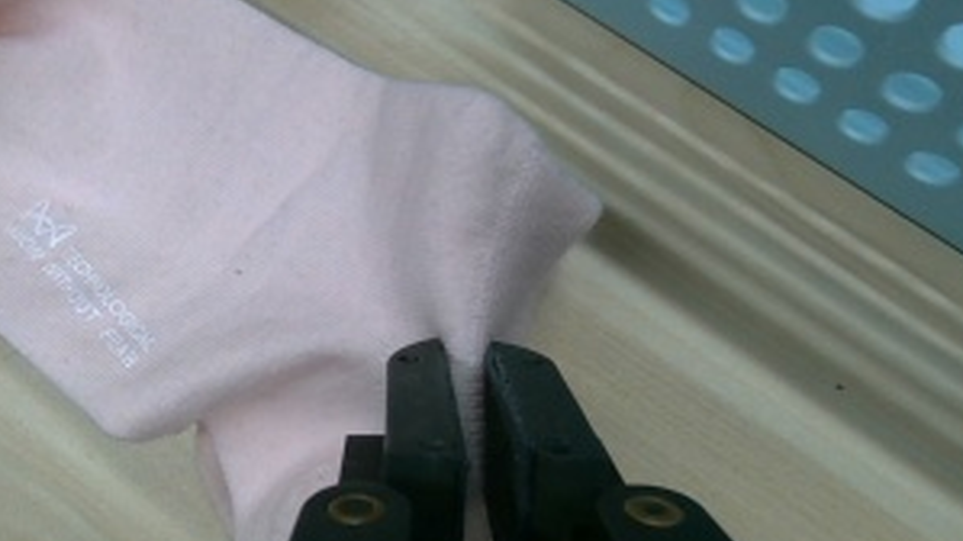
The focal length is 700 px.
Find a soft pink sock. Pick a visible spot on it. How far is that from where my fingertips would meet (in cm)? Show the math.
Where the fingertips would meet: at (460, 397), depth: about 11.2 cm
Soft pink sock: at (217, 214), depth: about 11.7 cm
Forward = object depth - fingertip depth = 11.7 - 11.2 = 0.5 cm
Right of the fingertips: about -4.0 cm
Down from the fingertips: about -3.0 cm
Straight-line distance = sqrt(forward^2 + right^2 + down^2) = sqrt(0.5^2 + (-4.0)^2 + (-3.0)^2) = 5.0 cm
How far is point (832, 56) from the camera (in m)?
0.12
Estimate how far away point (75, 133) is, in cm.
12.7
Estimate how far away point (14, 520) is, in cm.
17.1
